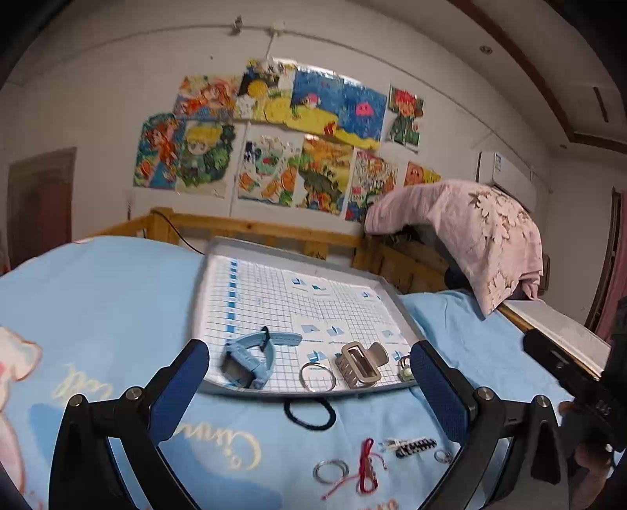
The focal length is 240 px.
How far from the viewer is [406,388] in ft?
0.99

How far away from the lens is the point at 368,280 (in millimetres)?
493

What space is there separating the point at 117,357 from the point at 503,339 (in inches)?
25.07

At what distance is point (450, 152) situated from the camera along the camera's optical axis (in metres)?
1.20

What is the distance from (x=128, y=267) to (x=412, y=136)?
141.4 centimetres

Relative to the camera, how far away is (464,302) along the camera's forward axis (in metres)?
0.52

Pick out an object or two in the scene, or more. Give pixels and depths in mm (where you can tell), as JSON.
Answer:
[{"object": "small ring", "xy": [443, 456]}, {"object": "black-and-white hair clip", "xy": [411, 445], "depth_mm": 200}, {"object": "blue watch", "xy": [250, 359], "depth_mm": 214}, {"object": "grey tray", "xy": [203, 282], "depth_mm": 302}, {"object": "red string bracelet", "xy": [364, 469]}, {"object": "black hair tie", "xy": [309, 414]}]

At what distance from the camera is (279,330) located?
1.007 ft

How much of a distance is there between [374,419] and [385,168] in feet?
3.99

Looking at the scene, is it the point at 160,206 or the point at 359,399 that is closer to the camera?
the point at 359,399

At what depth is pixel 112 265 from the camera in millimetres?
255

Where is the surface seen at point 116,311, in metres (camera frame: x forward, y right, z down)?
(0.200, -0.211, 0.041)

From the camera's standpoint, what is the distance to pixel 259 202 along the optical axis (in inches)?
42.84

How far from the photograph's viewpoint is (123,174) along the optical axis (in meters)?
0.86

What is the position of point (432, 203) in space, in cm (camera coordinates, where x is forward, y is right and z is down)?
(69.4, 40.2, -22.8)

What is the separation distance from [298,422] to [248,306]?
6.48 inches

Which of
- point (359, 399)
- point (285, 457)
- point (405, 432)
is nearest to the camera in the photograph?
point (285, 457)

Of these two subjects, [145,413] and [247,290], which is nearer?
[145,413]
